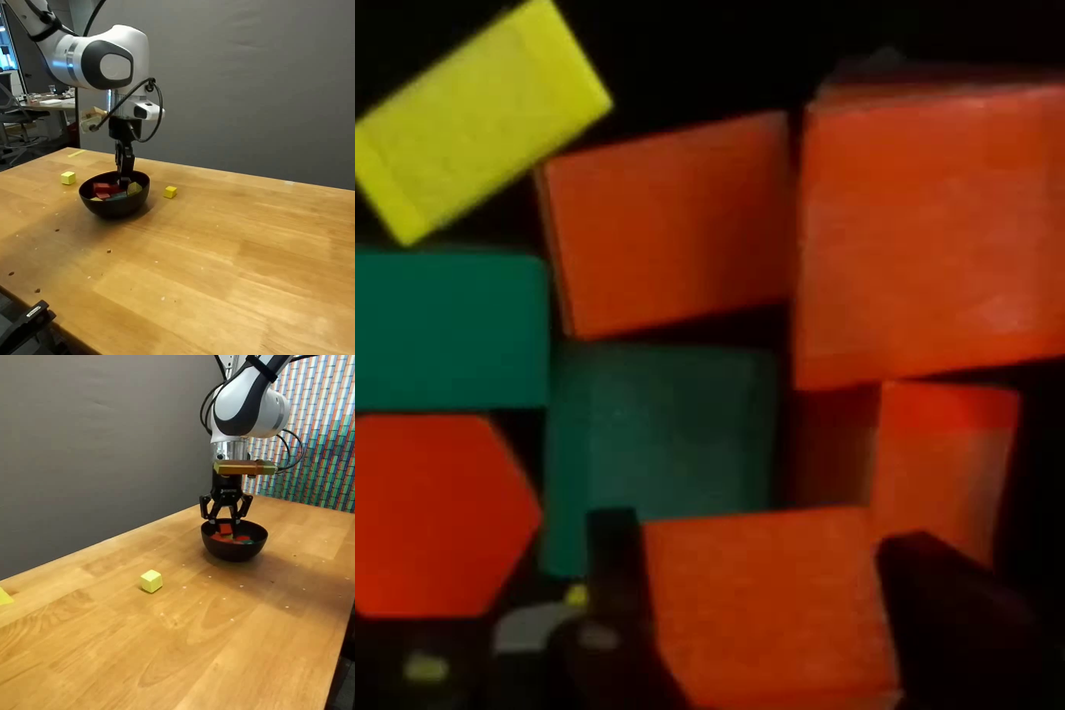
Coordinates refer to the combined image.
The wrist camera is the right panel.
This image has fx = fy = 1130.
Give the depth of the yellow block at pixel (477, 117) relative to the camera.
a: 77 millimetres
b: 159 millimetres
b
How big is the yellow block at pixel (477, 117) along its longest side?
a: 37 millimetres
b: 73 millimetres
a
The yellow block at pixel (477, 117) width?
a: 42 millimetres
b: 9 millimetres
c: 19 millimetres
c
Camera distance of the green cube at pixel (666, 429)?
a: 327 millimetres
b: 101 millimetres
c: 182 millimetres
c
